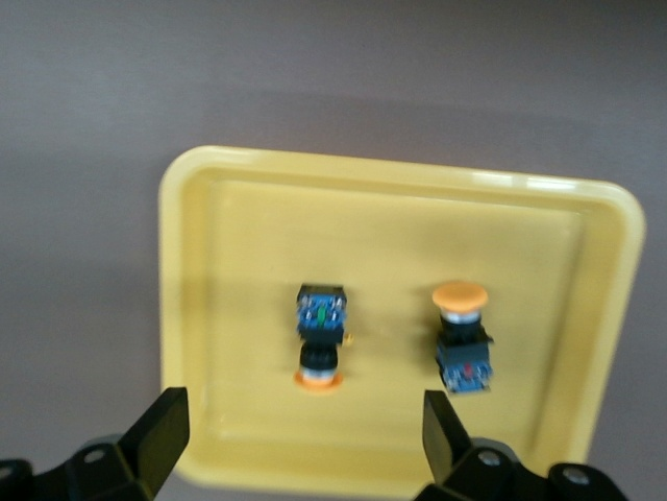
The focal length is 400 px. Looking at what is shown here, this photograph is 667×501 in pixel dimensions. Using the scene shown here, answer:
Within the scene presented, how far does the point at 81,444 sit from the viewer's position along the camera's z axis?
345mm

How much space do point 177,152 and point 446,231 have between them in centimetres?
20.6

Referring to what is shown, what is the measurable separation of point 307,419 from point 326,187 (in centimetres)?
19.5

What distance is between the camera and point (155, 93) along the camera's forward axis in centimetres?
28.2

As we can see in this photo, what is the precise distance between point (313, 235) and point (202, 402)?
0.550ft

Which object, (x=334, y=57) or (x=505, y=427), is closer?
(x=334, y=57)

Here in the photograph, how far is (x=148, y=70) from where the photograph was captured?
10.95 inches

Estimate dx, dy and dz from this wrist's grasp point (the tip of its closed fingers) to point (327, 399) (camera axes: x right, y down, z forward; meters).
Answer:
(0.004, 0.063, 0.173)

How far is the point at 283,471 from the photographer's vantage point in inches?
12.83

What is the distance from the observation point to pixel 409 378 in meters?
0.333

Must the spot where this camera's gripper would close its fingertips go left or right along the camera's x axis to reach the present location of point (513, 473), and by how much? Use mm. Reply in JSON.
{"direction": "right", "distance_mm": 55}

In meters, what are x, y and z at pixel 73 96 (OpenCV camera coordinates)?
(-0.185, -0.110, 0.282)

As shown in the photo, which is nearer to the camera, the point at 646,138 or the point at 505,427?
the point at 646,138

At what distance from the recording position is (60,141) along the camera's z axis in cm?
28.9

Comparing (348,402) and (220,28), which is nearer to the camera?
(220,28)

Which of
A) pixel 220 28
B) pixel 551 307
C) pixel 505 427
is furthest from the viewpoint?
pixel 505 427

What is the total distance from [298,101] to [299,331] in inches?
6.40

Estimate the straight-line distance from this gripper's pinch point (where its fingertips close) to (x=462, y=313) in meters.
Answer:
0.158

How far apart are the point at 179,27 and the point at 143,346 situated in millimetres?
240

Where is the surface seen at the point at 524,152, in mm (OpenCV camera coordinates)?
(137, -72, 291)

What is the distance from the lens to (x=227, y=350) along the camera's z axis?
32.5 centimetres

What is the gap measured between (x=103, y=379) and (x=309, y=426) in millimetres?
175

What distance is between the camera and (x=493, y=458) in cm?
10.2

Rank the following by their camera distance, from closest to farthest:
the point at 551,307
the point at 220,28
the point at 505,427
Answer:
the point at 220,28, the point at 551,307, the point at 505,427

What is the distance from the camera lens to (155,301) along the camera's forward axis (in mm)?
316

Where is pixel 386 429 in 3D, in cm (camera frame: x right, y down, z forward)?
(4.3, 15.1, 34.3)

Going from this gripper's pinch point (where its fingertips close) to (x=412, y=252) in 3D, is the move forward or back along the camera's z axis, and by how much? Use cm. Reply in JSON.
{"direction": "forward", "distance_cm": 14.4}
